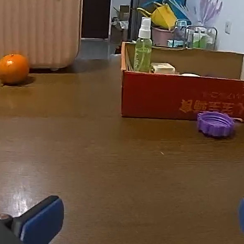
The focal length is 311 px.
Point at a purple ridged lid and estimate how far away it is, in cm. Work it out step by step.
Pixel: (215, 124)
Endpoints: (196, 125), (235, 125)
Span in the image = 235 - 196 = 39 px
Real span: about 5.4 cm
Depth = focal length * real span / span in the image = 311 * 5.4 / 39 = 43.1 cm
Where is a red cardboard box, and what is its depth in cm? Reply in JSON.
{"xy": [215, 104], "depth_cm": 46.1}
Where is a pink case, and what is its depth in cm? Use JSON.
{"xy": [14, 10], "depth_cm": 55.2}
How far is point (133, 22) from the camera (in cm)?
319.9
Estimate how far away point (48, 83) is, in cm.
56.5
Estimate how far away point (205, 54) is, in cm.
65.4
